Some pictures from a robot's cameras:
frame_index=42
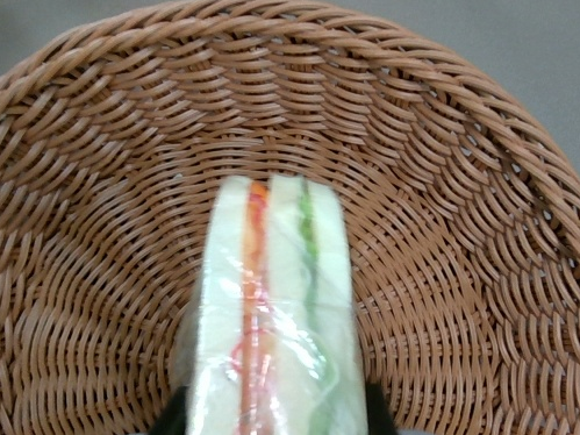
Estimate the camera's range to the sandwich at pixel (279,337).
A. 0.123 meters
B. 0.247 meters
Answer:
A
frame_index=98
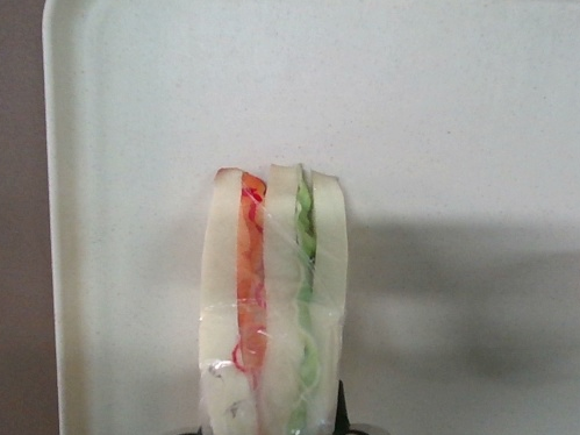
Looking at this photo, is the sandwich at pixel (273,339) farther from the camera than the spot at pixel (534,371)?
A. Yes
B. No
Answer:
B
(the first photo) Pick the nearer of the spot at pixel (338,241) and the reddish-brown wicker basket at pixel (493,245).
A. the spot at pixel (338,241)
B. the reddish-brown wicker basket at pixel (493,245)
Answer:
A
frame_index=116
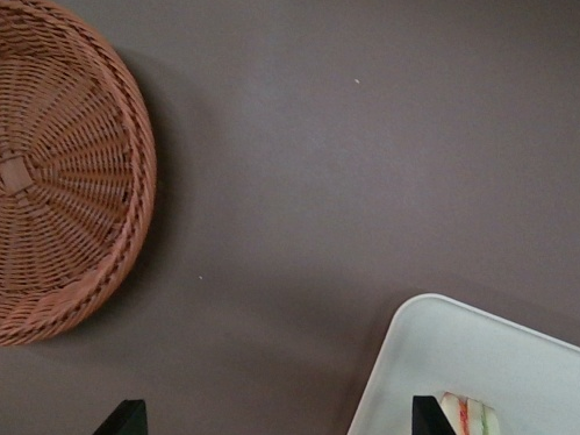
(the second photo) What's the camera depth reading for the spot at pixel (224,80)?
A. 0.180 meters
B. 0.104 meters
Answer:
A
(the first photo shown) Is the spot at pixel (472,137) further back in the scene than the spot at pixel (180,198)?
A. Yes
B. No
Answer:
B
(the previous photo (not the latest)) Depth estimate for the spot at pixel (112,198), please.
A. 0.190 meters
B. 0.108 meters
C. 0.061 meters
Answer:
A
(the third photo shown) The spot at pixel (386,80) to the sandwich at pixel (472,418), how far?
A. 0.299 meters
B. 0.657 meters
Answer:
A
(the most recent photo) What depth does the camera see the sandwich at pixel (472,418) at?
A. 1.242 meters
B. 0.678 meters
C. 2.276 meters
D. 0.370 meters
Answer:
D
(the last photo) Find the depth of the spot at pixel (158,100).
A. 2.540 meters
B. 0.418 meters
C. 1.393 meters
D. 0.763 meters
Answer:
B
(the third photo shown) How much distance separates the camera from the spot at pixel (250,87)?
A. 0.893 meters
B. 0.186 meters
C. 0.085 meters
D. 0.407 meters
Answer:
D
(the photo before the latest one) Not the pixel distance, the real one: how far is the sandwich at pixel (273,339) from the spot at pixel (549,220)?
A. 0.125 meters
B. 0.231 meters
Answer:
A
